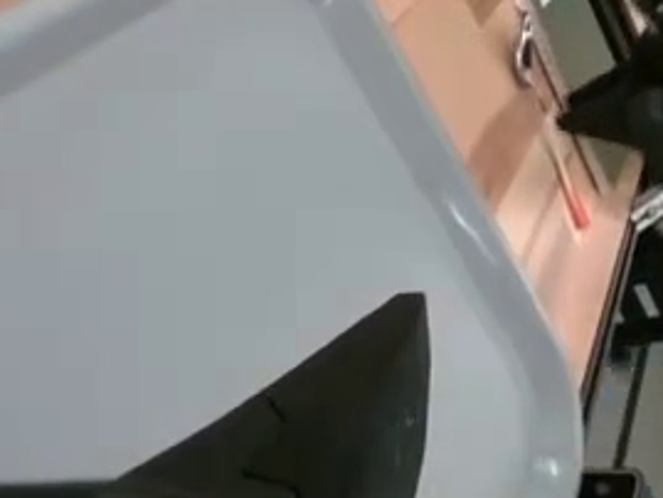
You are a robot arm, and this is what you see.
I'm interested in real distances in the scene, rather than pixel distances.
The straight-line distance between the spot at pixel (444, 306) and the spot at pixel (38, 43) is 24.1 cm.
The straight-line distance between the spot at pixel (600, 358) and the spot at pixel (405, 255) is 24.5 cm.
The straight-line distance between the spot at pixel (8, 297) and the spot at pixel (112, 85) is 8.5 cm.
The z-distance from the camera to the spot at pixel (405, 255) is 41.3 cm.
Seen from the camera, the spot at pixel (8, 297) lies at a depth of 26.3 cm.
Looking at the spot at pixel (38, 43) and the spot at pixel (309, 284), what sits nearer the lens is the spot at pixel (38, 43).
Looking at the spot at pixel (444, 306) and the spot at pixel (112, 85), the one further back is the spot at pixel (444, 306).
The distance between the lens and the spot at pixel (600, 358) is 57.8 cm.
